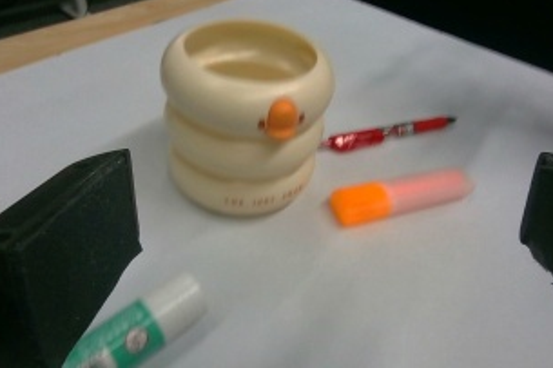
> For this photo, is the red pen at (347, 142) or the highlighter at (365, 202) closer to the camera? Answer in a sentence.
The nearer to the camera, of the red pen at (347, 142) and the highlighter at (365, 202), is the highlighter.
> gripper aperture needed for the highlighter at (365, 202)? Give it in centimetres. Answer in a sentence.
A gripper closing on the highlighter at (365, 202) needs an opening of about 2.5 centimetres.
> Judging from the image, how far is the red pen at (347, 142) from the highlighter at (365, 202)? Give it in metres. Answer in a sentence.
Measured point to point, the red pen at (347, 142) and the highlighter at (365, 202) are 0.073 metres apart.
